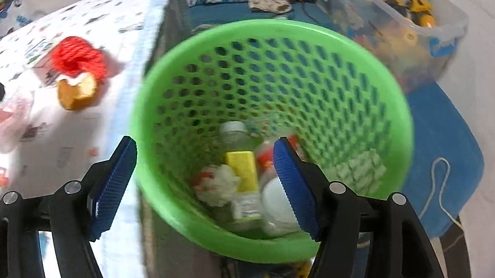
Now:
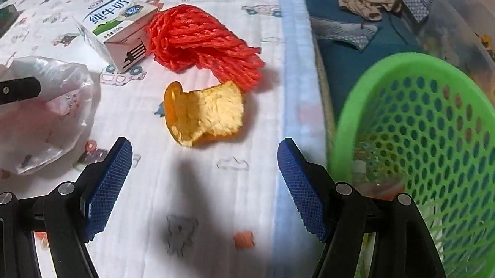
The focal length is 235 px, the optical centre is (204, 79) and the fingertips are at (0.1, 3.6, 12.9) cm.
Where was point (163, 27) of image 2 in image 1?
[58, 51]
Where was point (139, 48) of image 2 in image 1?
[53, 69]
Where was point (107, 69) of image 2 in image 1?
[39, 86]
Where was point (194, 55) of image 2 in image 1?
[78, 64]
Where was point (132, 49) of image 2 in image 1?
[49, 70]
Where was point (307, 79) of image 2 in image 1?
[141, 62]
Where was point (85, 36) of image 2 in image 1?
[27, 70]
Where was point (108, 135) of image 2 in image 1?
[37, 120]
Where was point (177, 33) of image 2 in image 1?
[65, 53]
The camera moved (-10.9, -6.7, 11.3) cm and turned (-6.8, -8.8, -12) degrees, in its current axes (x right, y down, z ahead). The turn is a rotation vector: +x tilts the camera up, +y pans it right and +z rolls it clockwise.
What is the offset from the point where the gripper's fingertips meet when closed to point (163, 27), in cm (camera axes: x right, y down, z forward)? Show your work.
In image 1: (58, 51)
Lens distortion: too large to triangulate
Depth ≈ 18.1 cm
Right of the camera ≈ -3.3 cm
Down from the camera ≈ -4.1 cm
Offset = (right, down, depth) - fingertips = (-3.3, -4.1, 18.1) - (0.1, 3.6, 12.9) = (-3.4, -7.7, 5.2) cm
Would closing now pinch that exact spot? no
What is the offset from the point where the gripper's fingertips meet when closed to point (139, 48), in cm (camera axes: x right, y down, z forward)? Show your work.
In image 1: (53, 69)
Lens distortion: too large to triangulate
Depth ≈ 22.1 cm
Right of the camera ≈ -6.3 cm
Down from the camera ≈ -3.1 cm
Offset = (right, down, depth) - fingertips = (-6.3, -3.1, 22.1) - (0.1, 3.6, 12.9) = (-6.4, -6.7, 9.2) cm
Would closing now pinch that exact spot? no
